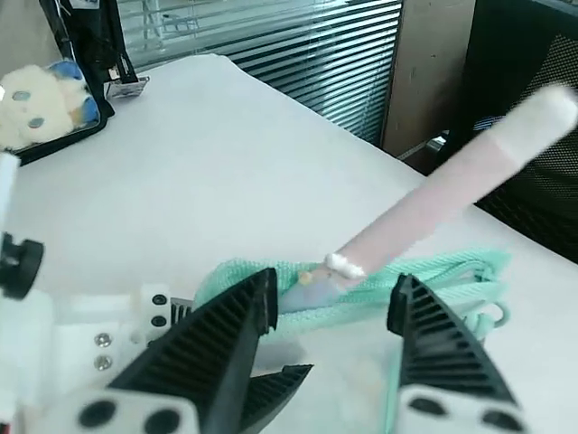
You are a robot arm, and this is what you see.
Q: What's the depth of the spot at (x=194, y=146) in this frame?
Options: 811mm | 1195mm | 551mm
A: 551mm
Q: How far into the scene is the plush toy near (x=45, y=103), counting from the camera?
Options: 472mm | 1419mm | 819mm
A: 472mm
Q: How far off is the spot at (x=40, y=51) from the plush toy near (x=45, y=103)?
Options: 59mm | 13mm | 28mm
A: 59mm
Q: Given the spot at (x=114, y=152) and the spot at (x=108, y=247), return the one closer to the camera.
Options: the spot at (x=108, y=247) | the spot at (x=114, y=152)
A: the spot at (x=108, y=247)
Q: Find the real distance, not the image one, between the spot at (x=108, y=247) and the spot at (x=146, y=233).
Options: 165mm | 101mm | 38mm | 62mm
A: 38mm
